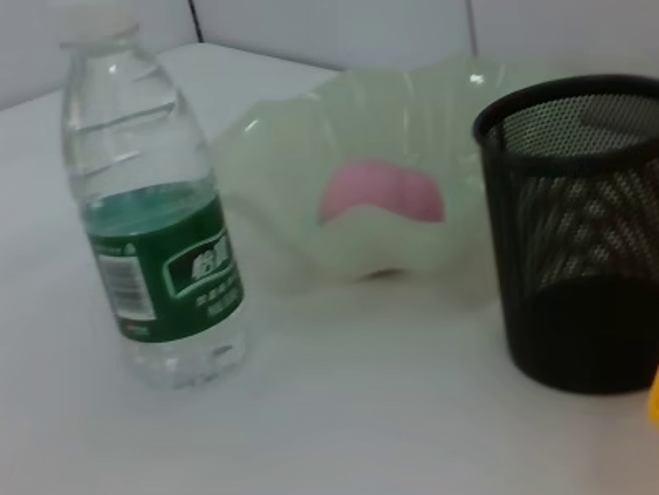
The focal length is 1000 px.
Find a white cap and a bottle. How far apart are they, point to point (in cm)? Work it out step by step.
White cap: pixel (95, 14), depth ≈ 39.4 cm
Bottle: pixel (136, 148), depth ≈ 41.2 cm
Difference in the image plane ≈ 5.3 cm
Depth difference = 41.2 - 39.4 = 1.8 cm
Distance = √(difference in the image plane² + depth difference²) = √(5.3² + 1.8²) = 5.6 cm
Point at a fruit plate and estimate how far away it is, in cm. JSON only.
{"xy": [408, 118], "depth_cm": 62.5}
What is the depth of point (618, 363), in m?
0.387
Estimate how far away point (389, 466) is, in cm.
38.0
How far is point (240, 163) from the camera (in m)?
0.576
